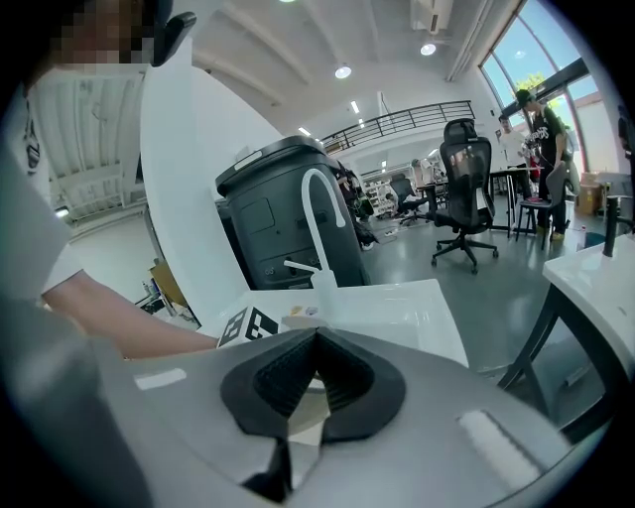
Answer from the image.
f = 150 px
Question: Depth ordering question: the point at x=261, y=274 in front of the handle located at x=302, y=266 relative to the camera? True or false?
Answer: False.

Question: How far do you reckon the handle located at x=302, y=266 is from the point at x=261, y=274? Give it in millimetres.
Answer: 414 millimetres.

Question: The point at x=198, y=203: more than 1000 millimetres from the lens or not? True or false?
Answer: False.

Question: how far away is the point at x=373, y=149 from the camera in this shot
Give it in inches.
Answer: 173.4 inches.

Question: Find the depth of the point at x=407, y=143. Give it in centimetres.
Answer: 388.3 centimetres.

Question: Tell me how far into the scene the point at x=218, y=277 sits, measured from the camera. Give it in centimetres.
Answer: 55.1 centimetres.

